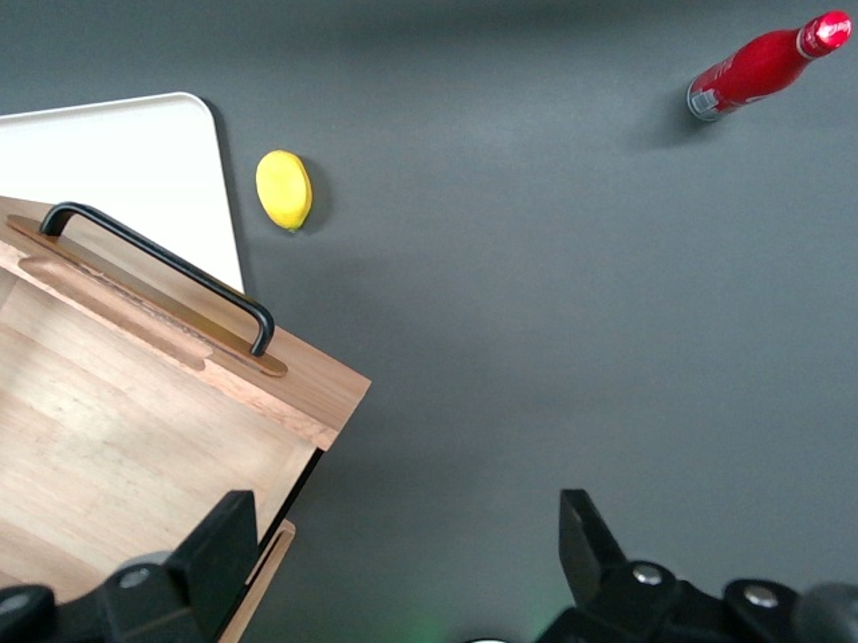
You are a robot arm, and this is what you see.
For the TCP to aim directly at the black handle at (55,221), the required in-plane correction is 22.6cm left and 9.4cm up.
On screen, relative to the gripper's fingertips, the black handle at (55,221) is higher.
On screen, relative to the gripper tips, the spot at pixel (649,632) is lower.
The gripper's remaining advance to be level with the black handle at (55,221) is 17.3cm.
